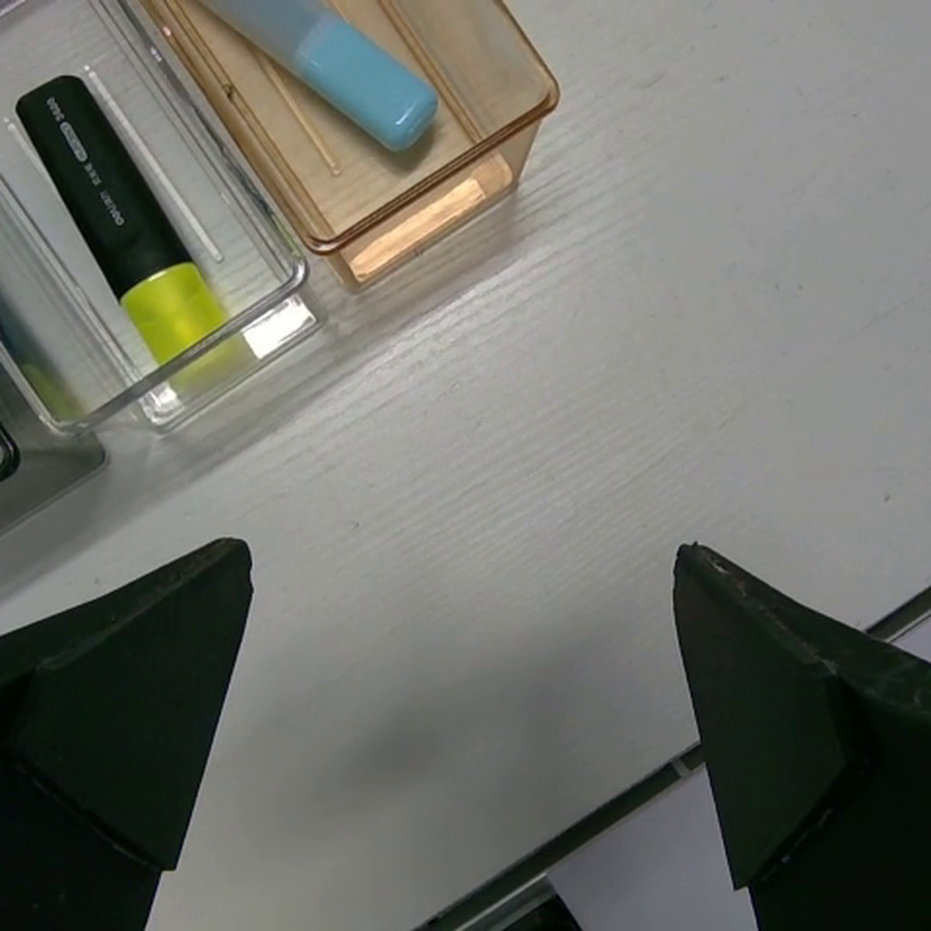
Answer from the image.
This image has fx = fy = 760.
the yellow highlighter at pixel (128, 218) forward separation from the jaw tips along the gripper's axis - 5.3in
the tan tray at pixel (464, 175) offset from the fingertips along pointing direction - 4.2in
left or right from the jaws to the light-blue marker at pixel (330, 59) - left
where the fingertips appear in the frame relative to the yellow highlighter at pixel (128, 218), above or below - below
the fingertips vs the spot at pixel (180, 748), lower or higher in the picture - higher
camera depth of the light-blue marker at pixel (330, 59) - 9.6in
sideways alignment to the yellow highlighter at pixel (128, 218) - 4.3in left
